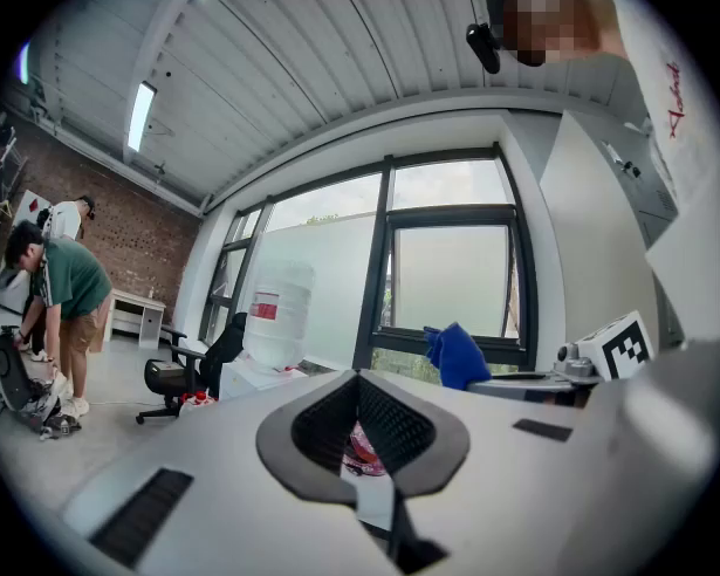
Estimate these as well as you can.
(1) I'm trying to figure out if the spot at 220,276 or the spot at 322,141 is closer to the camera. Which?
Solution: the spot at 322,141
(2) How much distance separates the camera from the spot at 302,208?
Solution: 1.87m
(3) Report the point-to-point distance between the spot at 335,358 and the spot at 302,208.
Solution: 1.64m
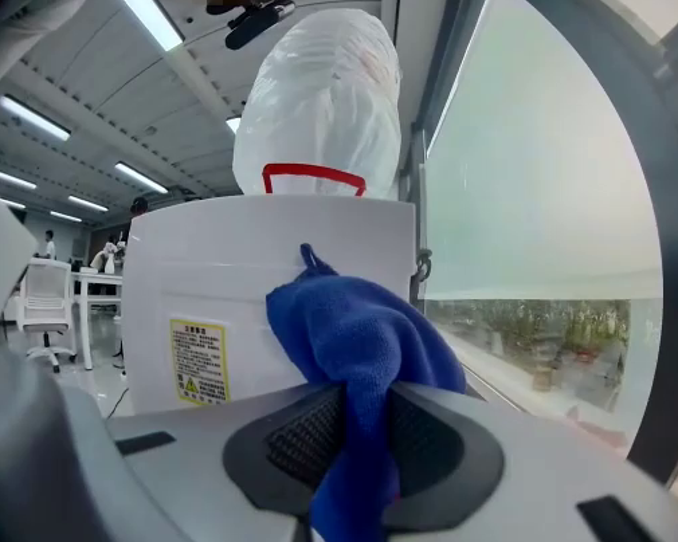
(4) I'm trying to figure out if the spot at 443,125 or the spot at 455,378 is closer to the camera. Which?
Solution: the spot at 455,378
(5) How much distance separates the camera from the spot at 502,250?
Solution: 0.61m
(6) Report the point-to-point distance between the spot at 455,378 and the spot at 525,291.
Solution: 0.63m
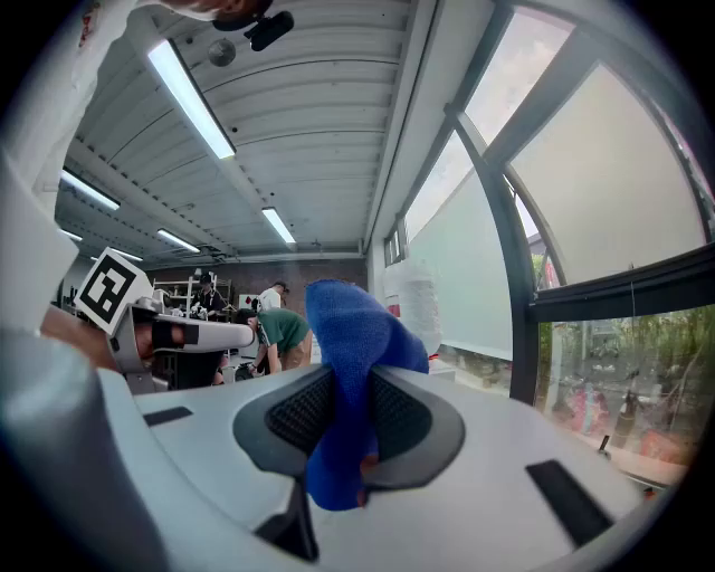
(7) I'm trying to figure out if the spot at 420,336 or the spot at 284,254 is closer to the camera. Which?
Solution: the spot at 420,336
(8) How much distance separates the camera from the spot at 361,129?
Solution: 1.38m
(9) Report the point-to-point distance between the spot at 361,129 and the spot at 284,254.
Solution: 3.47m
